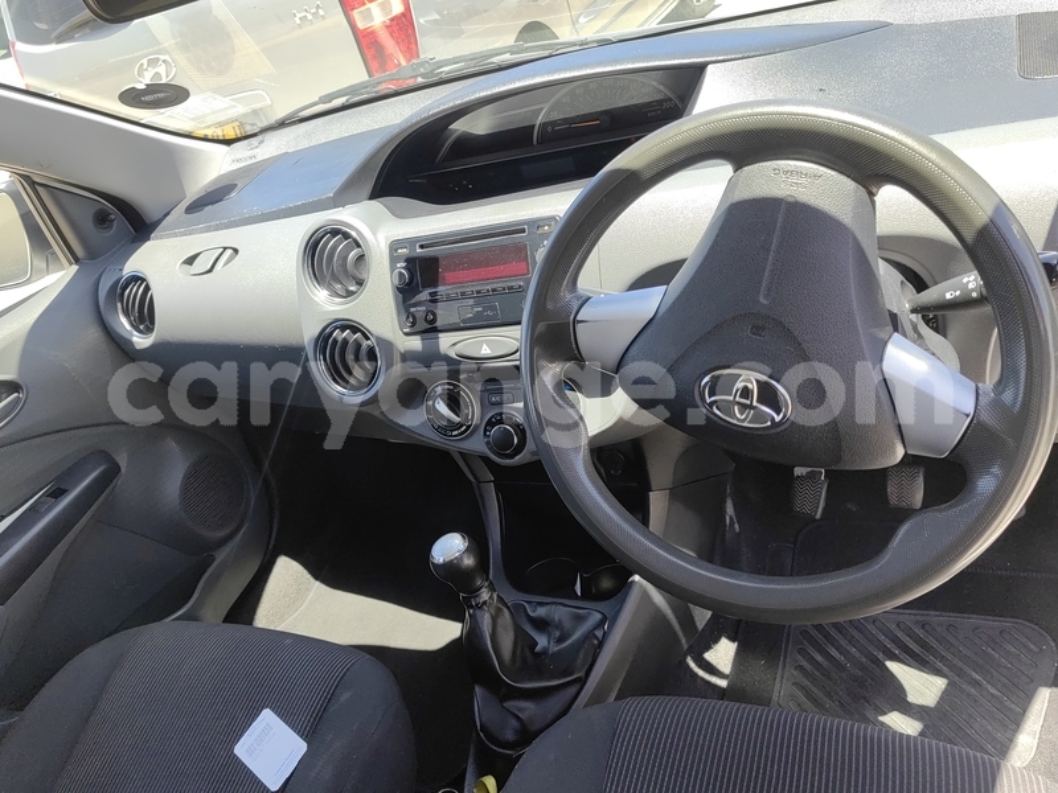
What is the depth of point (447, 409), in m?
0.853
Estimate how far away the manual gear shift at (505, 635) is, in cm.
83.2
